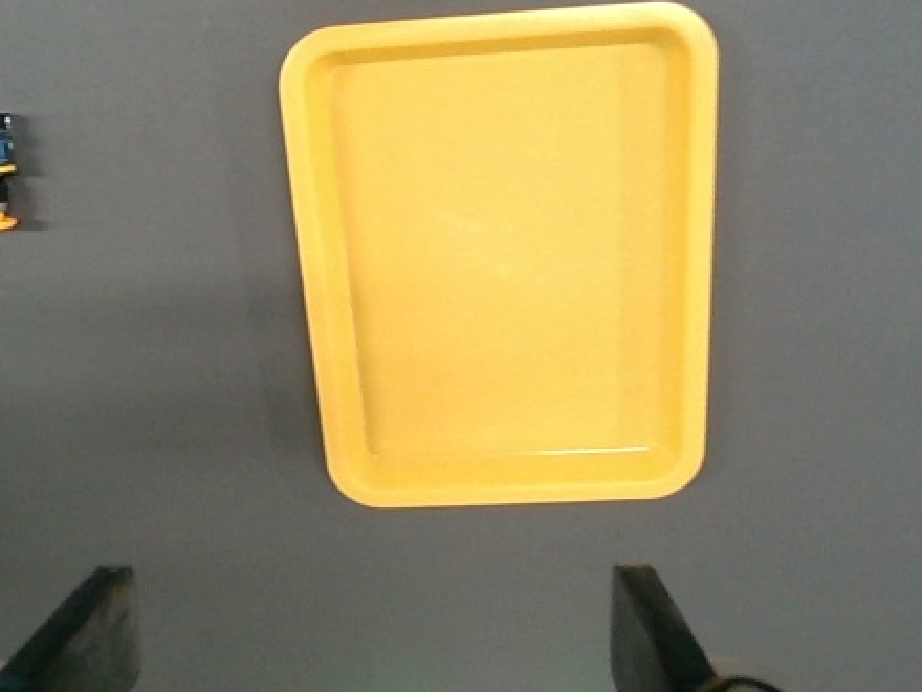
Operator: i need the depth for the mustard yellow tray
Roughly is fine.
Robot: 54 centimetres
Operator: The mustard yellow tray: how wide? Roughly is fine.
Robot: 26 centimetres
